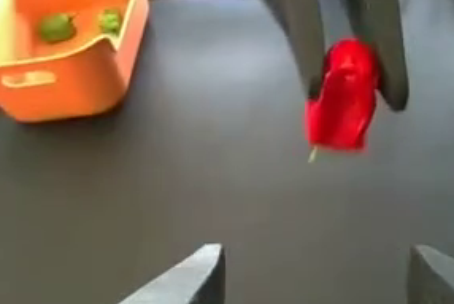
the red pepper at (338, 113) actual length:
3.3 centimetres
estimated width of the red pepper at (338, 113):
1.6 centimetres
